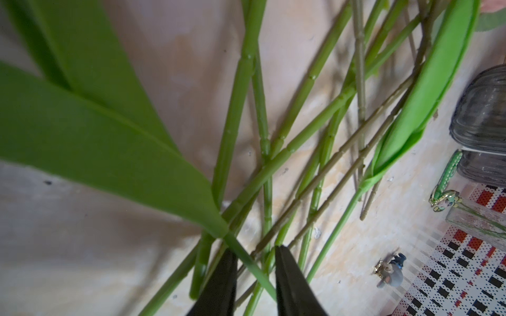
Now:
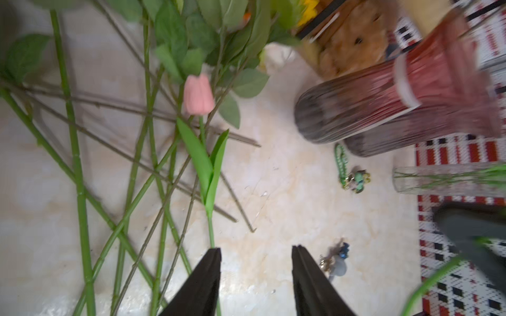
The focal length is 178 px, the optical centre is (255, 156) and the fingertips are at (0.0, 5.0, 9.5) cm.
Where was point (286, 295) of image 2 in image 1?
[343, 287]
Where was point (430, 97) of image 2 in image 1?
out of view
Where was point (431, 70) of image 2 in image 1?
out of view
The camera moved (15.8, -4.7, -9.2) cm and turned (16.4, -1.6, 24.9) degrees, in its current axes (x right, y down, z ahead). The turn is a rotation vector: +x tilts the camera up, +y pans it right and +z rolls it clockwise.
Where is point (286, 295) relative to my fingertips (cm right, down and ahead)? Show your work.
Same point in image 1: (343, 287)
Lens distortion: small
With the camera's turn undone = (343, 287) rotated by (-16.4, 1.6, -24.9) degrees = (449, 317)
Parallax in x = 449 - 286 = 163 px
Pixels from centre = 449 - 255 = 194 px
Depth = (focal length * move right - pixels from centre * move ahead) / parallax = (178 * 15.8 - 194 * (-9.2)) / 163 = (2812.4 - (-1784.8)) / 163 = 4597.2 / 163 = 28.2 cm
Right of the camera ≈ 4.8 cm
Down from the camera ≈ 20.7 cm
From the fingertips = (right, down, depth) - fingertips = (4.8, 20.7, 28.2) - (0.0, 5.0, 9.5) = (4.8, 15.7, 18.7) cm
Would closing now pinch that exact spot? no
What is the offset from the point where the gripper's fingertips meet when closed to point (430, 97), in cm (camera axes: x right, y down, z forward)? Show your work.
Same point in image 1: out of view, so can't triangulate
Depth by eye ≈ 19.9 cm
Right of the camera ≈ 19.6 cm
Down from the camera ≈ -6.2 cm
From the fingertips = (right, down, depth) - fingertips = (19.6, -6.2, 19.9) - (0.0, 5.0, 9.5) = (19.6, -11.2, 10.4) cm
Would closing now pinch that exact spot? no
